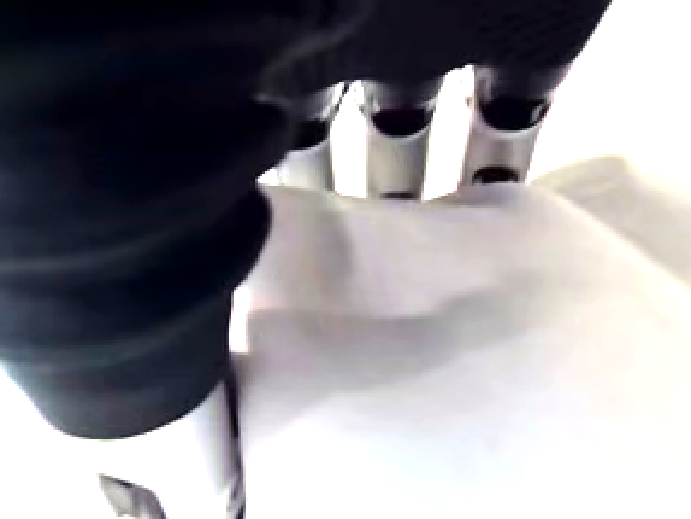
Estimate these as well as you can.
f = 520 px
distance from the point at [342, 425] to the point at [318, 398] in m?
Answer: 0.007
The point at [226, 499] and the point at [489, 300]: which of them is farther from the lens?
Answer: point at [489, 300]
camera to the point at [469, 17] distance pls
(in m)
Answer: 0.087
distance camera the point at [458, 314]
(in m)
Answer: 0.111
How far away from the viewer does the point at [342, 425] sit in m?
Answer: 0.095
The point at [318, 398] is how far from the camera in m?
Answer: 0.098
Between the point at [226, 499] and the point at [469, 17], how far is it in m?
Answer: 0.091
